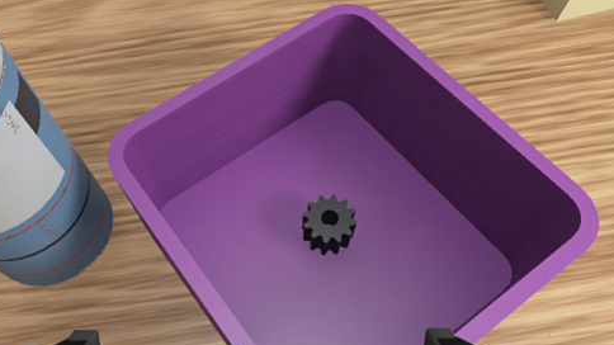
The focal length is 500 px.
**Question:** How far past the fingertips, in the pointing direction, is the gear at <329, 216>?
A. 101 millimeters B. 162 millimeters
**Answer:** A.

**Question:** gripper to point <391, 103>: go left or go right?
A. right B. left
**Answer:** A.

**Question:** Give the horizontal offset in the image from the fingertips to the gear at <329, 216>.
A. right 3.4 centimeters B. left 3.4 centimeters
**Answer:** A.

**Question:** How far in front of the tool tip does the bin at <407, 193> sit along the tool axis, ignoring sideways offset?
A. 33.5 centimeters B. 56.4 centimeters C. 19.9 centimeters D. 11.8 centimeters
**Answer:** D.

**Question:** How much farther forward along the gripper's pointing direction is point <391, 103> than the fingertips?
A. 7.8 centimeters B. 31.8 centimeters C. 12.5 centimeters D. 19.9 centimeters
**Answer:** C.

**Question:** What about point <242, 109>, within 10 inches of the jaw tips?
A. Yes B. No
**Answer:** A.

